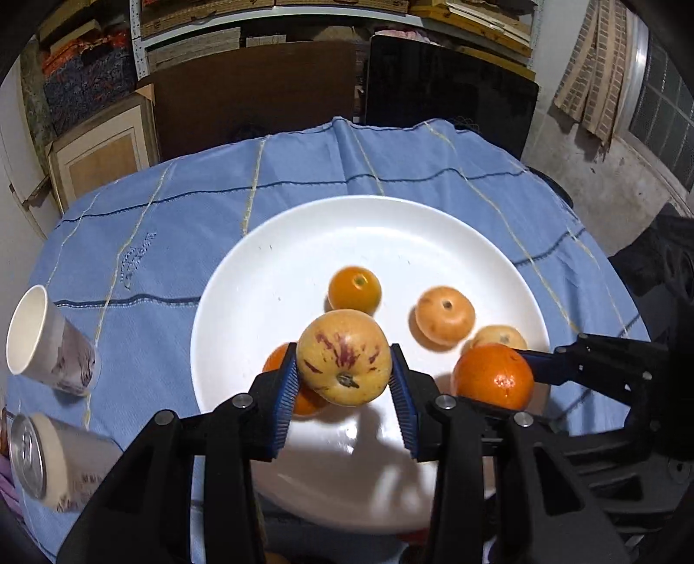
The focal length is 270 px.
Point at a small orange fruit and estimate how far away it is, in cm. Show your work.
Pixel: (355, 286)
Opposite edges: (329, 285), (380, 293)
Size in pixels = √((380 − 329)² + (293 − 285)²) = 52 px
Physical size ≈ 3.4 cm
Depth = focal length × physical size ÷ size in pixels = 270 × 3.4 ÷ 52 = 17.7 cm
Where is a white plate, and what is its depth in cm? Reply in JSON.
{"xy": [343, 470], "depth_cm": 13.1}
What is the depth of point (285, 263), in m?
0.216
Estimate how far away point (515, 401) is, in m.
0.099
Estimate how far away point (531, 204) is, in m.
0.316
